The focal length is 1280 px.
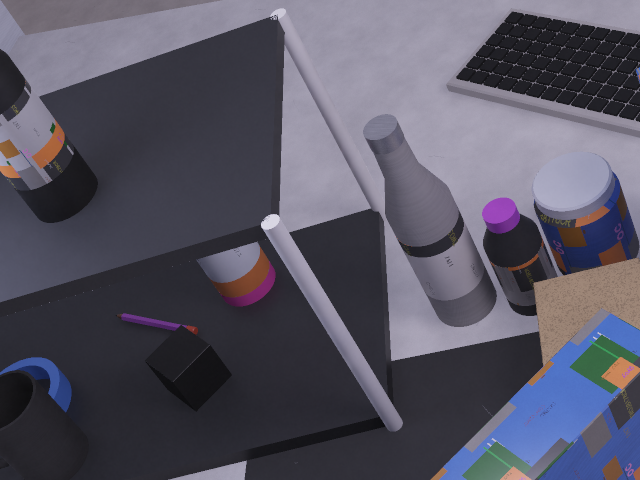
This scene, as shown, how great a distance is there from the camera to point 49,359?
1349 millimetres

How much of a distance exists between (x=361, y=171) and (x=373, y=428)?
269 millimetres

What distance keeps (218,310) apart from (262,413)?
0.509 feet

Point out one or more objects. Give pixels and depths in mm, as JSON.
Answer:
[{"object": "bottle", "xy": [430, 229], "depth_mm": 1089}, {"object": "jar", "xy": [583, 213], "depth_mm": 1085}]

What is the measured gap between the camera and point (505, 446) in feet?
2.367

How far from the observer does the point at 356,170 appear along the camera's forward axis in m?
1.264

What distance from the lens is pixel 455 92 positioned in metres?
1.405

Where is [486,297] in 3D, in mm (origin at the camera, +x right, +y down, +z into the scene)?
(152, 53, 1166)

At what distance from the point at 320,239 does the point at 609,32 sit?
37.9 centimetres

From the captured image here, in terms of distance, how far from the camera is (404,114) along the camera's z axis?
1.418 meters

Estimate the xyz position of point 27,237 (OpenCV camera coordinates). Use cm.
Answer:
(-24.3, -0.2, 106.1)

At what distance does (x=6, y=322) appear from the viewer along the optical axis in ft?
4.658

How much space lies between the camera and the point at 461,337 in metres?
1.170

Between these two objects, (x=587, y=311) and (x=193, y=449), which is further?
(x=193, y=449)

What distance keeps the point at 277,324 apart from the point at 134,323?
174mm

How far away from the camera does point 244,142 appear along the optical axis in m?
1.032

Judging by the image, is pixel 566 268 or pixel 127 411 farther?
pixel 127 411

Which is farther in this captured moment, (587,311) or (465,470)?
(587,311)
